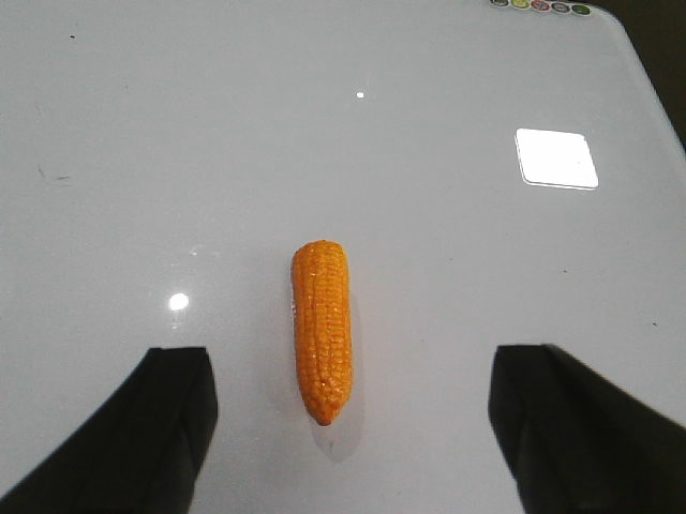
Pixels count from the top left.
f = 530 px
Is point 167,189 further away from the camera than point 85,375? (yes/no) yes
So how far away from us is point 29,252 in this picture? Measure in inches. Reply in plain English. Its depth is about 16.7 inches.
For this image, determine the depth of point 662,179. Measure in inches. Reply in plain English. 21.1 inches from the camera.
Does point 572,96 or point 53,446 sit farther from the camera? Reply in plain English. Point 572,96 is deeper.
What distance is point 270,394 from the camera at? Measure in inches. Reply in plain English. About 14.6 inches.
